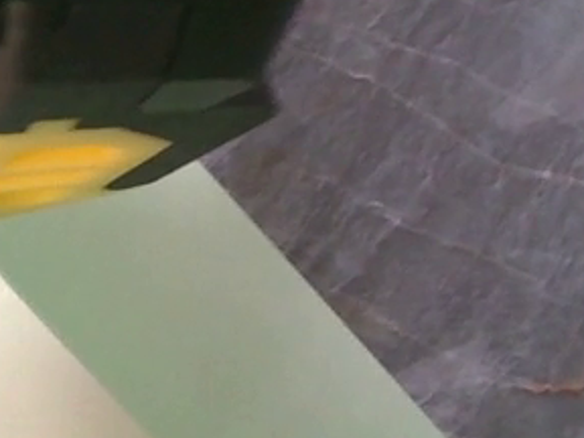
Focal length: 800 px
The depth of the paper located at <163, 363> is 13.6 cm.
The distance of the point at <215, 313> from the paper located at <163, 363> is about 1.3 cm.
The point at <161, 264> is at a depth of 14.1 cm.
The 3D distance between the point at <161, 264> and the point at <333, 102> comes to 4.2 cm.
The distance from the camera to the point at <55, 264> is 14.7 cm.
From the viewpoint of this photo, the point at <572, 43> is 13.1 cm away.
